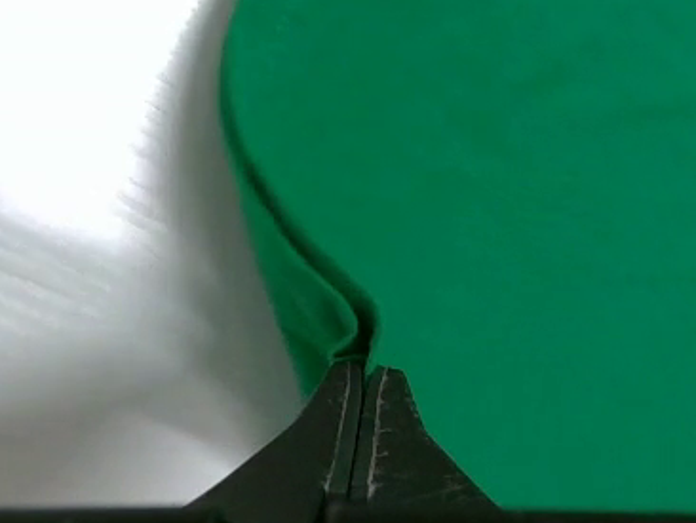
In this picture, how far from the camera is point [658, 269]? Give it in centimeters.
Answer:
Approximately 28.0 centimeters
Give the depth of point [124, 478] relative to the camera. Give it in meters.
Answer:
Approximately 0.182 meters
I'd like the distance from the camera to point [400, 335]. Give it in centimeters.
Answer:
Approximately 21.6 centimeters
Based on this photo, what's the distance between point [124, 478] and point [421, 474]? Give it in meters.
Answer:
Approximately 0.117 meters
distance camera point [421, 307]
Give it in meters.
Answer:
Approximately 0.218 meters
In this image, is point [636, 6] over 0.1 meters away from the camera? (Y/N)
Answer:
Y
